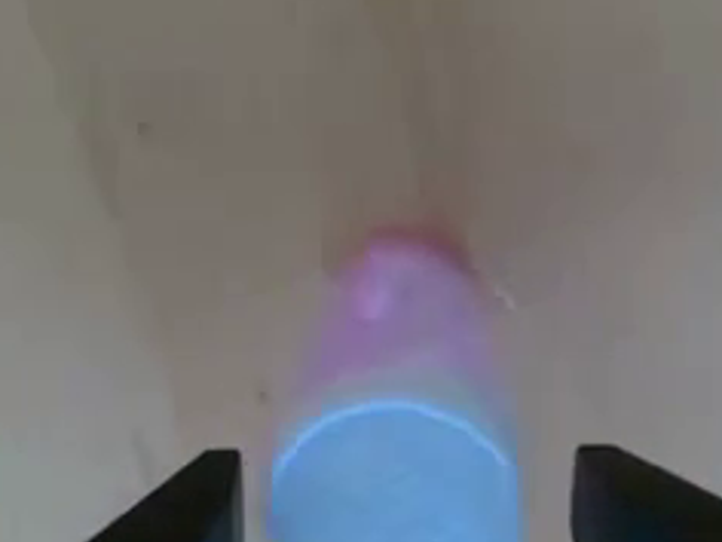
[INFO] Distance (the pink medicine bottle seen at 390,470, the point at 616,436): 7 cm
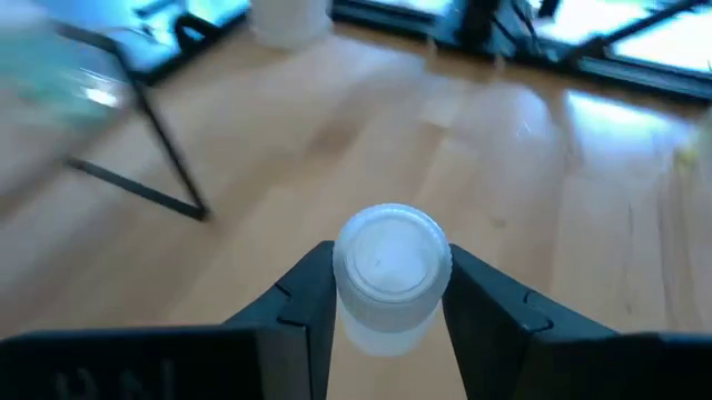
[INFO] Distance (the point at 225,63, the white bottle seen at 389,271): 54 cm
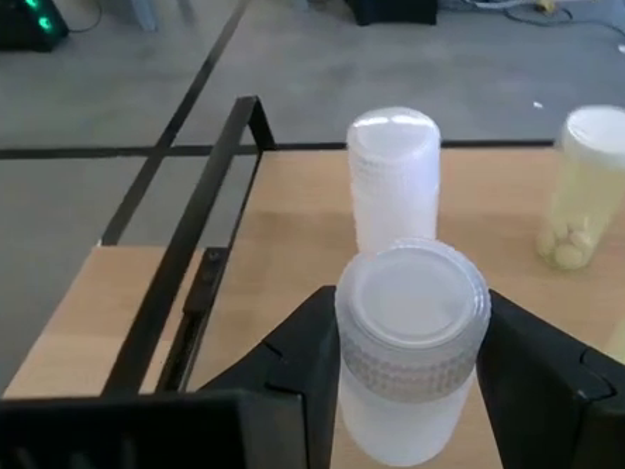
[INFO] Distance (the white medicine bottle seen at 410,349, the shelf seen at 506,221): 13 cm
